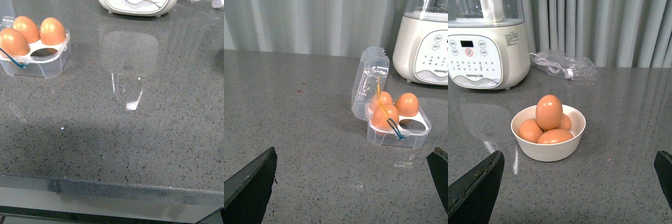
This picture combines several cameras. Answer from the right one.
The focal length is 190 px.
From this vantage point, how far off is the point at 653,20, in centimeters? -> 63.8 cm.
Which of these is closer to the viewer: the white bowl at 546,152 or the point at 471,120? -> the white bowl at 546,152
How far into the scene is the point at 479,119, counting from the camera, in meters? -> Close to 0.394 m.
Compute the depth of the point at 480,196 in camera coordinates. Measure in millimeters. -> Around 78 mm.
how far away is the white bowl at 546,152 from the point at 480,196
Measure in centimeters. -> The distance is about 18.1 cm.
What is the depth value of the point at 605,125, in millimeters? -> Close to 365 mm.
